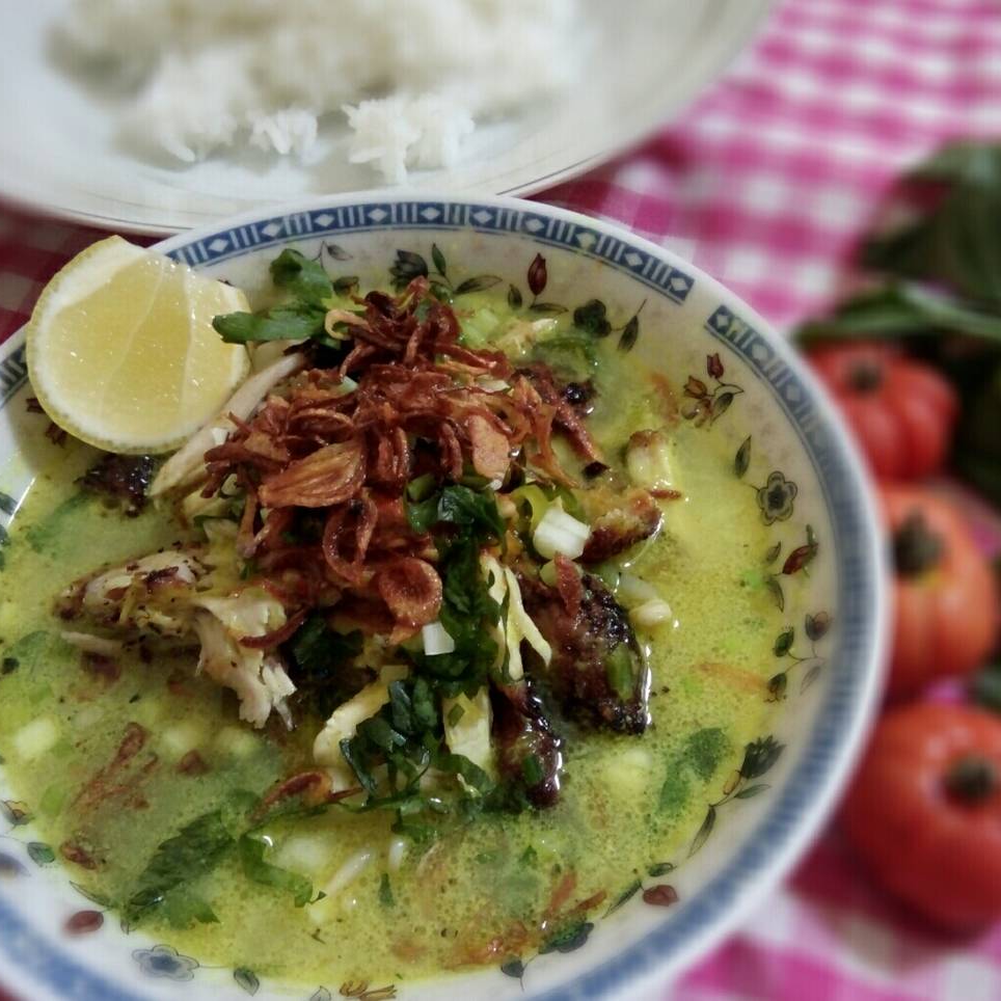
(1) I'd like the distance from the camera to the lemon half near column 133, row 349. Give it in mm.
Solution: roughly 281 mm
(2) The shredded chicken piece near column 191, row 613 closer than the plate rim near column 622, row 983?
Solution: no
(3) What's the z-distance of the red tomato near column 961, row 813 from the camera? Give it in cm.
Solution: roughly 25.4 cm
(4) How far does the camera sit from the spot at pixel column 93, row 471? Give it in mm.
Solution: roughly 292 mm
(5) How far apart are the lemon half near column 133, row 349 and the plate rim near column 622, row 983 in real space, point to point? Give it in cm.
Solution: roughly 17.1 cm
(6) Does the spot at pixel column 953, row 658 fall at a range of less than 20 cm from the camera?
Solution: no
